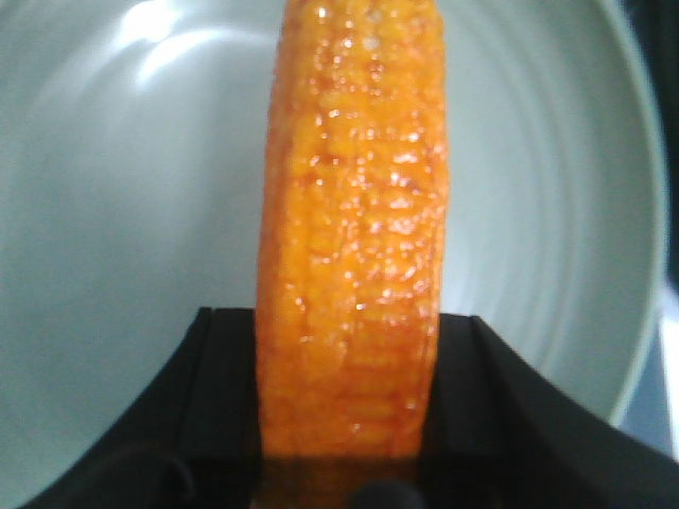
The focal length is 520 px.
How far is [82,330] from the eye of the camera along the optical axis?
0.14m

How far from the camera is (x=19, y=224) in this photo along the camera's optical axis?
0.14m

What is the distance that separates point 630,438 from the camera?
0.07 metres

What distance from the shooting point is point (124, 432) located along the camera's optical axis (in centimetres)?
7.7

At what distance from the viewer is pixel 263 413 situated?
0.09 meters

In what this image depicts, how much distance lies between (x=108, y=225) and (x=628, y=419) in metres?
0.16

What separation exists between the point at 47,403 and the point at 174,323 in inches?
1.47

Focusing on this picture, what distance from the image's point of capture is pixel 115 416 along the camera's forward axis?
14.1 centimetres

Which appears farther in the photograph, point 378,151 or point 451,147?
point 451,147

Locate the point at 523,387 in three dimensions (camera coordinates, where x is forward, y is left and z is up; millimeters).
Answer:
(85, -30, -25)

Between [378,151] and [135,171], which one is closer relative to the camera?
[378,151]

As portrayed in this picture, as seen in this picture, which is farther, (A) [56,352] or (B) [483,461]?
(A) [56,352]

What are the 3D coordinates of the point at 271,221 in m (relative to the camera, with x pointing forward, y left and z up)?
(0.087, 0.012, 0.002)

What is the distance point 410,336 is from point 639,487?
3.7 cm

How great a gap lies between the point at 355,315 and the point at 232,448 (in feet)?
0.09

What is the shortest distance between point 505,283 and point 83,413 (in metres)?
0.12

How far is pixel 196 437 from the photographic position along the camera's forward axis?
0.08 m

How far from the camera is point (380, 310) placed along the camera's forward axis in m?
0.09

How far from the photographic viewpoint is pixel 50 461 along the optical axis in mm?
134

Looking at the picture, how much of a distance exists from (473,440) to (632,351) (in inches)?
3.12

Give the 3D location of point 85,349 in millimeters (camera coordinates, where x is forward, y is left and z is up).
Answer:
(140, 68, -32)
